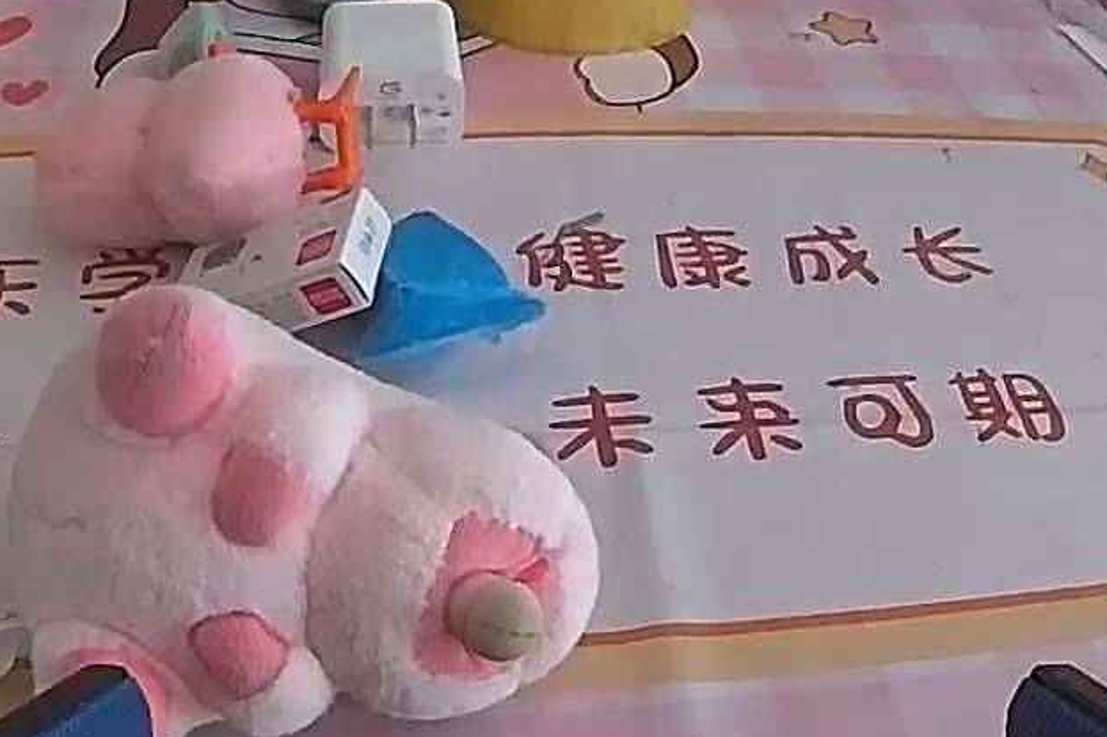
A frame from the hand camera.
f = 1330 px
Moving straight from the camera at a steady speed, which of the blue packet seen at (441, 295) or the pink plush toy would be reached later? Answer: The blue packet
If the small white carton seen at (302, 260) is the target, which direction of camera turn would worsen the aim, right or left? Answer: Right
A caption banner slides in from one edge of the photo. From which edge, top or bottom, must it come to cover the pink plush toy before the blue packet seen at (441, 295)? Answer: Bottom
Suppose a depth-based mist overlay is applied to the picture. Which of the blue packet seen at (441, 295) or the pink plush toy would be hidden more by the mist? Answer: The blue packet
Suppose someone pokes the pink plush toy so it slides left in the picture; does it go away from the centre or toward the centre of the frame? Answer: Away from the centre
